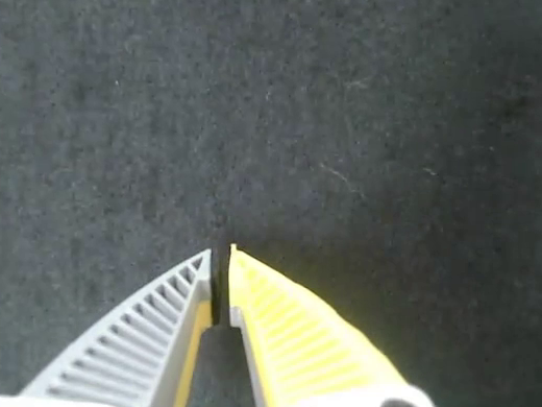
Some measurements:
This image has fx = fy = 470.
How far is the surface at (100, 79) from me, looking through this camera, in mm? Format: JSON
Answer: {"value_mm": 137}
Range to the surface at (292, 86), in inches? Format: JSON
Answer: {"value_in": 5.4}
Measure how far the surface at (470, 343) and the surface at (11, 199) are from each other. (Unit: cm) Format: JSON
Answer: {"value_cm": 13.6}
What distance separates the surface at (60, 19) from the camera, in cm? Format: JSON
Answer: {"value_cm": 13.7}
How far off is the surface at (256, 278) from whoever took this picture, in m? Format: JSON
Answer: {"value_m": 0.116}
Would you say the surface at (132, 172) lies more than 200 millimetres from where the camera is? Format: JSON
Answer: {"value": false}
